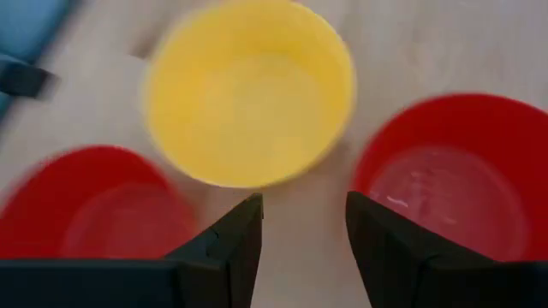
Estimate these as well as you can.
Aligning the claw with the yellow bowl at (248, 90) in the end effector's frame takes 3.0 centimeters left and 3.0 centimeters up.
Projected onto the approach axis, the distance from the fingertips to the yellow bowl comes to 10.8 centimeters.
